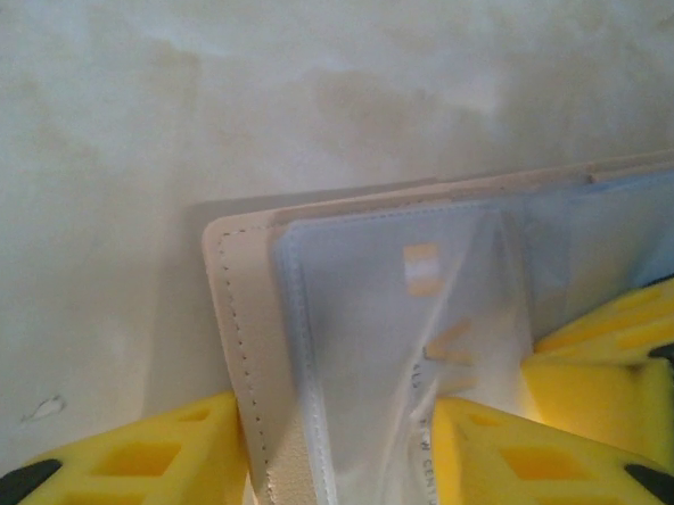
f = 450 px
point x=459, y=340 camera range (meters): 0.106
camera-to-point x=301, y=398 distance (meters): 0.096
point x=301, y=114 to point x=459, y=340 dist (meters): 0.064
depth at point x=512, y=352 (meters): 0.109
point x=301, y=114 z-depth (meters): 0.101
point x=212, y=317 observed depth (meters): 0.094
